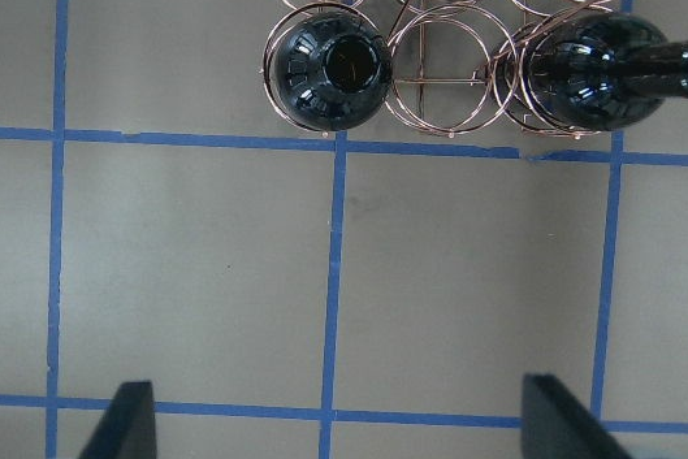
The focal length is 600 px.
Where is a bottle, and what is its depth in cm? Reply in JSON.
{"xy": [330, 65], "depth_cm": 26.2}
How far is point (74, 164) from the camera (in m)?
0.519
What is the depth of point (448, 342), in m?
0.526
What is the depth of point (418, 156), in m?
0.516
